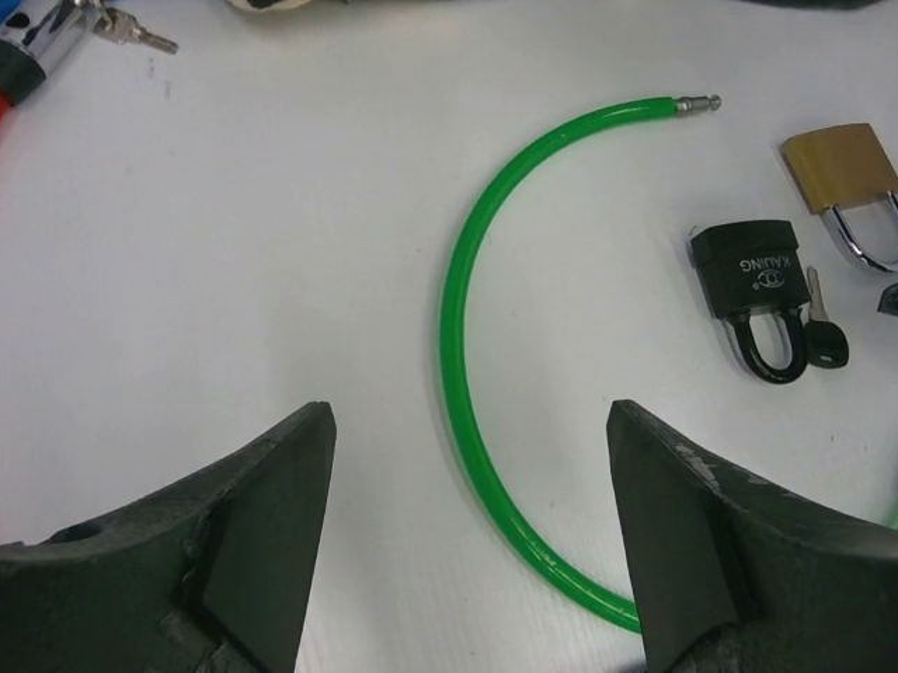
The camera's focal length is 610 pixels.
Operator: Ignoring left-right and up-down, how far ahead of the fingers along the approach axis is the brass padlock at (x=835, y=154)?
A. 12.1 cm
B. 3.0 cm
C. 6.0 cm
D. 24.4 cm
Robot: D. 24.4 cm
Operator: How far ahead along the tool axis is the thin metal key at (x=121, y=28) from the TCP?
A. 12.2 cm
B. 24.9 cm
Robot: B. 24.9 cm
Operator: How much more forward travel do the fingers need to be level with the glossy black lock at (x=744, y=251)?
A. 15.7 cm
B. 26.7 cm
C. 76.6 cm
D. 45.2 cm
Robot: A. 15.7 cm
